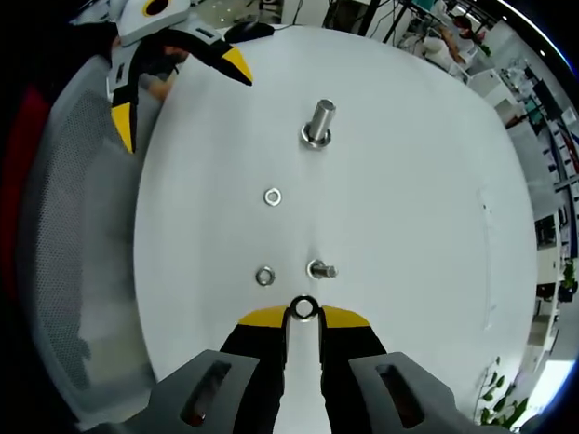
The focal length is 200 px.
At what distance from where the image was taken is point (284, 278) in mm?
195

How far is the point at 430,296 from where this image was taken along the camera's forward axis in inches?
8.03

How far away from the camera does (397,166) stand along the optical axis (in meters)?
0.239

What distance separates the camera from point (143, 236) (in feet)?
0.618

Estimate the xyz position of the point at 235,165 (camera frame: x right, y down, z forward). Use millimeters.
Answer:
(-63, -60, 216)

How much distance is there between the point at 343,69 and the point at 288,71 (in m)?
0.105

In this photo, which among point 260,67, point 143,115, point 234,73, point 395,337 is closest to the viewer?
point 234,73

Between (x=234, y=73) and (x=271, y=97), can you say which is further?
(x=271, y=97)

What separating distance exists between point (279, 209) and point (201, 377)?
0.585 ft

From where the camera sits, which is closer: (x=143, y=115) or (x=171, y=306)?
(x=171, y=306)

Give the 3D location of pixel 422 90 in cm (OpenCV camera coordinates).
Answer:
(29.3, -28.6, 29.9)

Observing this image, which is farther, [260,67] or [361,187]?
[260,67]

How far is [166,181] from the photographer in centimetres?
20.5

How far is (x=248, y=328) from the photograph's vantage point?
0.254 ft

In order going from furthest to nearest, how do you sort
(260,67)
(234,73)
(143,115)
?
(260,67)
(143,115)
(234,73)

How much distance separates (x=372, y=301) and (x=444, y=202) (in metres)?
0.193

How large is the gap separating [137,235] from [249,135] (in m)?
0.187

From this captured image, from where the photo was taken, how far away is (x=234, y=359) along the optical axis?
5.5cm

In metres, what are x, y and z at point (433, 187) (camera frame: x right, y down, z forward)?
(0.218, -0.046, 0.240)

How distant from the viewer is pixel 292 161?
0.734ft

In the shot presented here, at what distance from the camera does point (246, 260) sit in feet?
0.641

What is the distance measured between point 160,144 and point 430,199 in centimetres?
38.9

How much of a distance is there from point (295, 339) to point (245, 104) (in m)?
0.298
